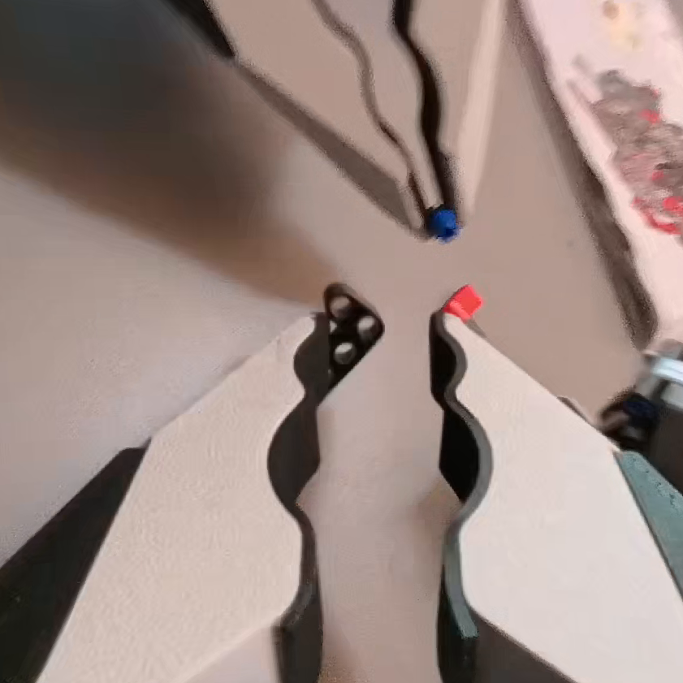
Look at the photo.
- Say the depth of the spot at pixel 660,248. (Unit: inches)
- 10.3 in.
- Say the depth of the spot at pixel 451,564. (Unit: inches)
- 2.9 in.
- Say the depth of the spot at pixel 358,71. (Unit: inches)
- 5.6 in.
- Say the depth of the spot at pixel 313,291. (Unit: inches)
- 7.6 in.
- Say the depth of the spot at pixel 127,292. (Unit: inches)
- 6.6 in.
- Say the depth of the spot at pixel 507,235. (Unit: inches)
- 9.4 in.
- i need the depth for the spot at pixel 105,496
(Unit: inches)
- 3.4 in.
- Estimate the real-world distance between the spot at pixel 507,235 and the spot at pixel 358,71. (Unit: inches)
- 4.5 in.
